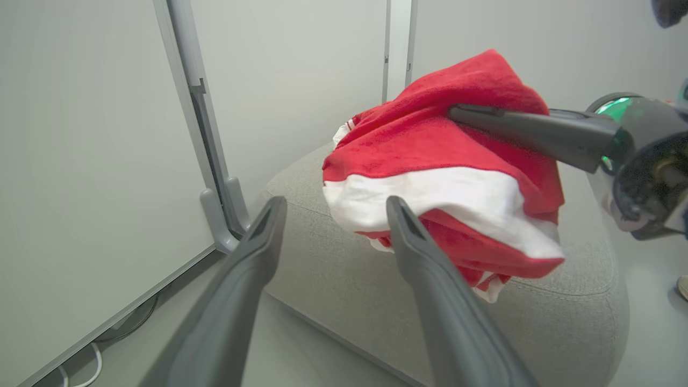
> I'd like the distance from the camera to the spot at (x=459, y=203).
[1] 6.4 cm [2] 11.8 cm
2
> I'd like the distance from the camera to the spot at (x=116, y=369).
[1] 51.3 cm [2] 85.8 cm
1
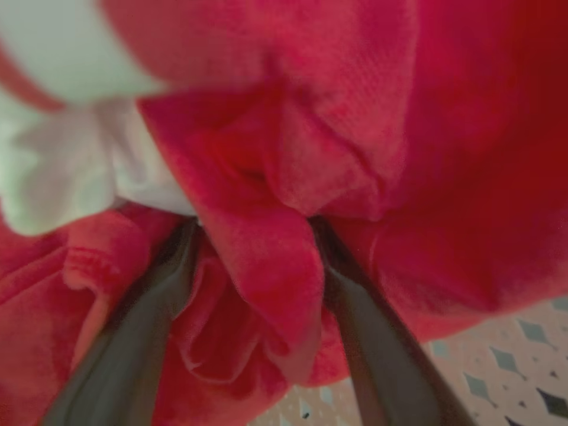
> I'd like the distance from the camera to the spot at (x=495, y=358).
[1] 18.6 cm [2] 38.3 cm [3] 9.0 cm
3
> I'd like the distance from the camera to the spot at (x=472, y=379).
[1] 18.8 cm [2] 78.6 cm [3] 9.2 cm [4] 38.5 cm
3
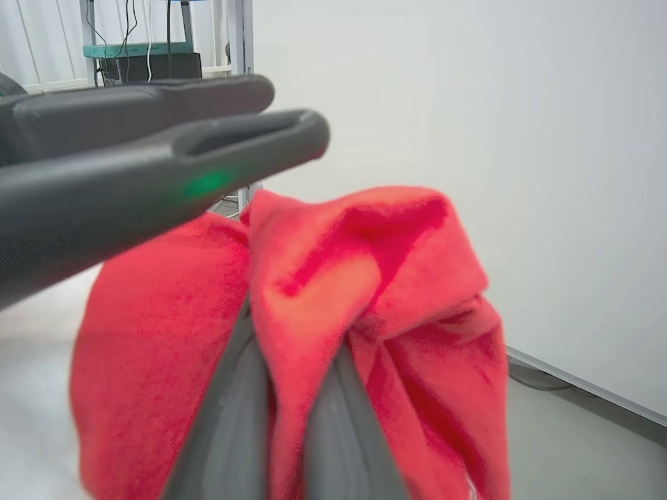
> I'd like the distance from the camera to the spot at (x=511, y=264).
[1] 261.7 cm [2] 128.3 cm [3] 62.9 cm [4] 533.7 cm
3
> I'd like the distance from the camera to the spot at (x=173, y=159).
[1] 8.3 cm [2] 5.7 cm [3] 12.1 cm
2
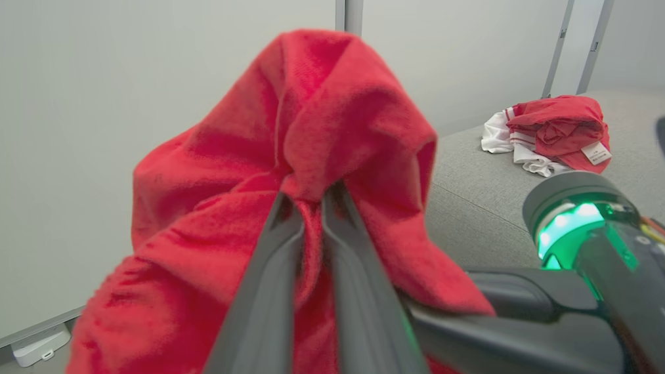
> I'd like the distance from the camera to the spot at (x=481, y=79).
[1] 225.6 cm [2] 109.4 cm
2
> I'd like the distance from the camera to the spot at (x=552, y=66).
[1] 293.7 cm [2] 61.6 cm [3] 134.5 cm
3
